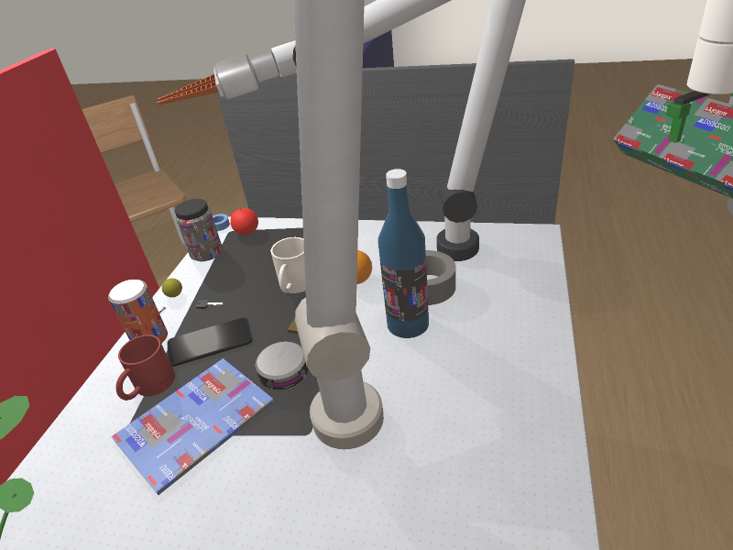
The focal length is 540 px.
Q1. How far is the phone at (208, 341) from the mug at (147, 371)? (Unit: centimeters) A rough figure will do.
A1. 13

Q2. How far is the ball at (171, 288) from where the picture was taken? (Unit: centimeters) A rough figure will do.
A2. 109

Q3. depth from camera for the jar at (198, 229)
(Unit: centimeters) A rough figure will do.
A3. 115

Q4. Tell me the distance from the camera to the phone at (208, 341). (Unit: centimeters) A rough figure will do.
A4. 98

Q5. Range to the mug at (147, 371)? (Unit: centimeters) A rough figure will do.
A5. 87

Q6. Quick one: the spot at pixel (419, 171) or the spot at pixel (691, 164), which is farther out from the camera?
A6. spot at pixel (419, 171)

Q7. How far away from the viewer does the spot at pixel (504, 454) sit? (Unit: centimeters) A rough figure will do.
A7. 75

Q8. Which has the larger depth value, the spot at pixel (255, 117) or the spot at pixel (326, 134)?
A8. spot at pixel (255, 117)

